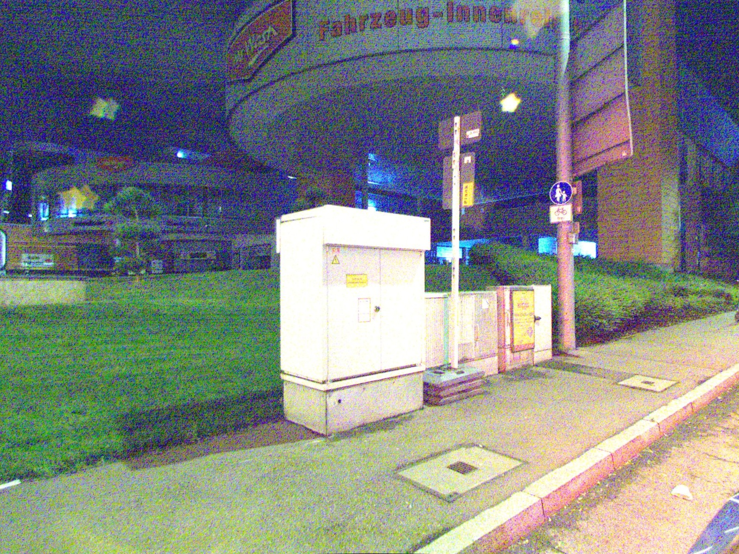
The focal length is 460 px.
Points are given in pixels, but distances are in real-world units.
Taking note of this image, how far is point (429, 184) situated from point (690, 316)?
38089 mm

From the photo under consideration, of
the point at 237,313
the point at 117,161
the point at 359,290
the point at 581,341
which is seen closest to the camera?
the point at 359,290

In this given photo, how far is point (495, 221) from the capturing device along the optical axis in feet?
156

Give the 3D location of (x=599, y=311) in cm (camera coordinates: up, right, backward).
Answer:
(-65, 453, -897)

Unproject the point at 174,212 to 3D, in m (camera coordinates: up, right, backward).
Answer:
(8.03, -25.18, -59.63)

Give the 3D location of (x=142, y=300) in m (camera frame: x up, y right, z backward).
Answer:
(-0.38, -3.82, -7.79)

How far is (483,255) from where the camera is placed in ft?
55.3

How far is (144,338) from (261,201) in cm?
4881

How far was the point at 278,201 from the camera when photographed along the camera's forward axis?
54234mm

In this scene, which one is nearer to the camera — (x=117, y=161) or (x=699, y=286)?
(x=699, y=286)

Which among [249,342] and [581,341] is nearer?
[249,342]

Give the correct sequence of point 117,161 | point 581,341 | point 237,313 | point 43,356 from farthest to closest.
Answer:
1. point 117,161
2. point 581,341
3. point 237,313
4. point 43,356

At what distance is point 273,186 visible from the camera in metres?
53.8

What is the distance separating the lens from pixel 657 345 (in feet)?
28.1

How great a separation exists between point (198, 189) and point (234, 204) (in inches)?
302

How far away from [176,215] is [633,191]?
138ft

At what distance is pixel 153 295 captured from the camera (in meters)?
8.93

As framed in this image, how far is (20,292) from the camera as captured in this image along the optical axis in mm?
6712

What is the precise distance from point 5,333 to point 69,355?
0.91m

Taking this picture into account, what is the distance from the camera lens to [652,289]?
13231mm

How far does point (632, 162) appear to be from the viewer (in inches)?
970

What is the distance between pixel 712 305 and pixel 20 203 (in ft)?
215
